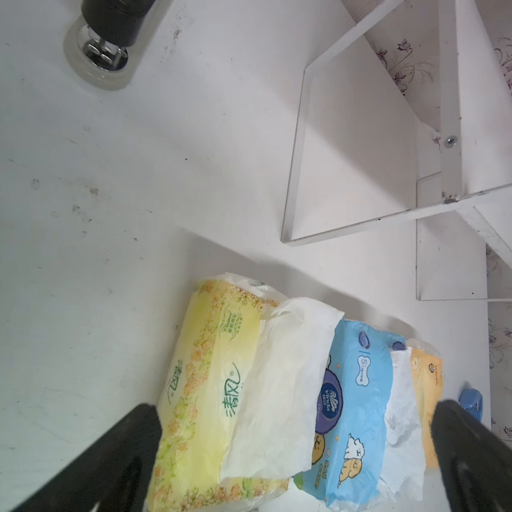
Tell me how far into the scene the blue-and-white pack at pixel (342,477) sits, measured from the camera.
23.1 cm.

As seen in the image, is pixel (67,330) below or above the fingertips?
Above.

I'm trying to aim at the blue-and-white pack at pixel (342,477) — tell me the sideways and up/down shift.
3.5 cm to the right, 16.7 cm down.

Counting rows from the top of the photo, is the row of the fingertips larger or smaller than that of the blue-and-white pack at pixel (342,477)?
Smaller.

